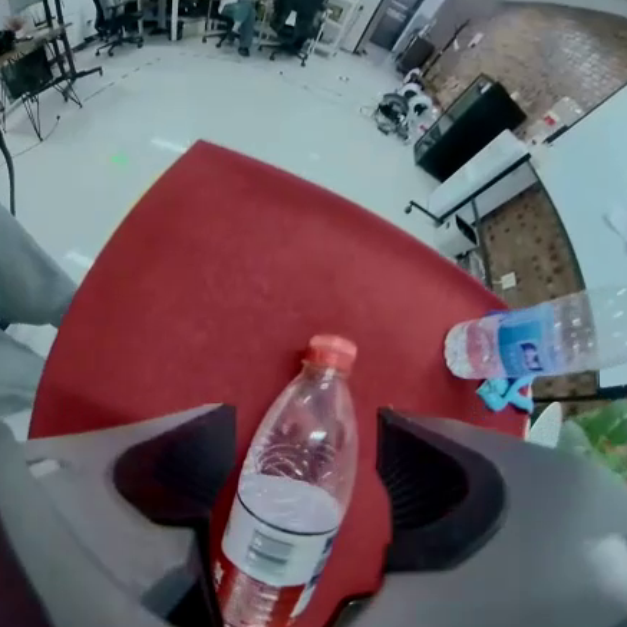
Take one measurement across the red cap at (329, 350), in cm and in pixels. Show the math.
Real span ≈ 3.7 cm
Opposite edges: (309, 346), (355, 357)
Apparent span = √((355 - 309)² + (357 - 346)²) = 47 px
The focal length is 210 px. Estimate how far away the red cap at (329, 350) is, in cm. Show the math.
Distance from the camera = focal length · real span / apparent span = 210 · 3.7 / 47 = 16.5 cm
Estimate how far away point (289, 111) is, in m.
1.471
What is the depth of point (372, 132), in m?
1.715
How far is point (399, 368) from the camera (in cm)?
19.6
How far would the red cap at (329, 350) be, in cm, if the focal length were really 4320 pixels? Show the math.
Distance from the camera = focal length · real span / apparent span = 4320 · 3.7 / 47 = 340.1 cm
